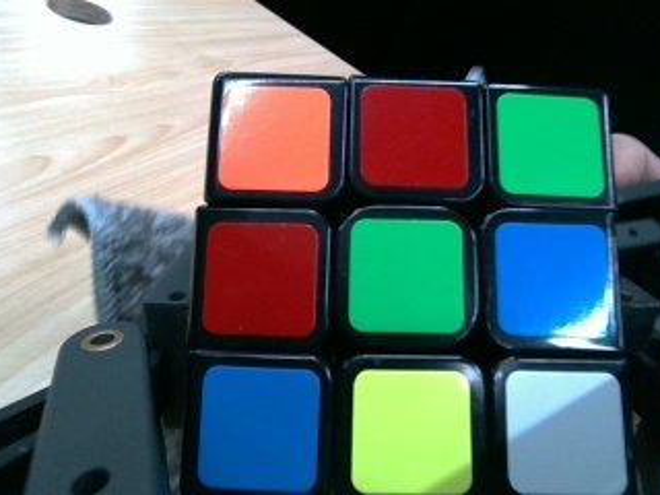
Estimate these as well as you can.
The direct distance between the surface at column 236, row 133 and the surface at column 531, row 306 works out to five centimetres.
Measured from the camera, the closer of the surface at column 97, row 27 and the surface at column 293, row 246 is the surface at column 293, row 246.
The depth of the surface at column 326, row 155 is seven centimetres.
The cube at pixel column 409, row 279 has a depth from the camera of seven centimetres.
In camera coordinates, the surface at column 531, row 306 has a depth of seven centimetres.
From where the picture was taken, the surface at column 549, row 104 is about seven centimetres away.
